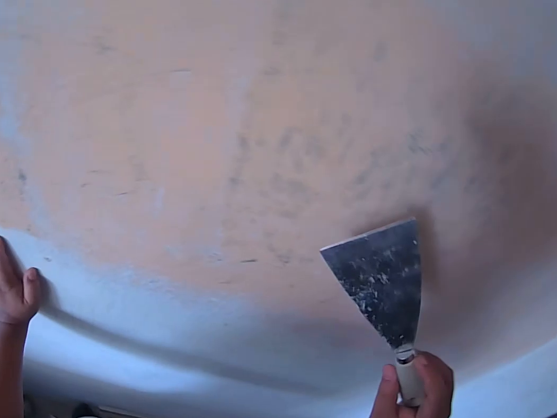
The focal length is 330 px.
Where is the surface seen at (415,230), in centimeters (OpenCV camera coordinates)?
(9.7, 1.2, 21.5)

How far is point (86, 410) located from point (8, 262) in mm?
1076

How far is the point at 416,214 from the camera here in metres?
0.268

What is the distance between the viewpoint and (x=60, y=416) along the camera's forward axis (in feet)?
3.261

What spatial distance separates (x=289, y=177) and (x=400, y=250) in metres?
0.096

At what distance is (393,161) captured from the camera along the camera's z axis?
230mm

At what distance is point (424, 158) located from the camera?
22.7 centimetres

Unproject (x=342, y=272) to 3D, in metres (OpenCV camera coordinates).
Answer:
(0.050, 0.046, 0.241)

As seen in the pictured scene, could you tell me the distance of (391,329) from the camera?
0.249 m

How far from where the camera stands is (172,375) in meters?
0.581

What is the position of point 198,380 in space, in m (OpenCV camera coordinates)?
(-0.156, 0.359, 0.603)

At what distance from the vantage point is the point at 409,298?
0.236 m

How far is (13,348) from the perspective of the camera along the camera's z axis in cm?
28.8

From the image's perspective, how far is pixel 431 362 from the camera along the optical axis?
0.244 m
